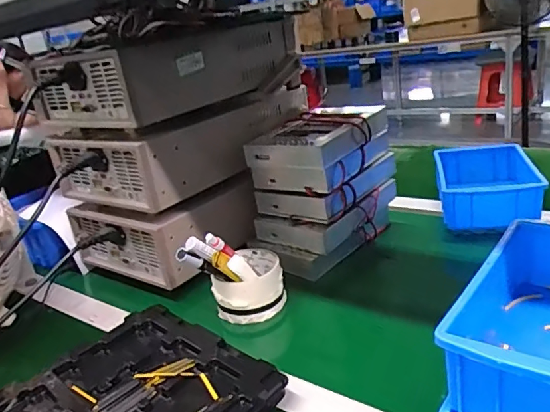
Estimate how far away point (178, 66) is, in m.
0.650
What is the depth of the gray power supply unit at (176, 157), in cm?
72.9
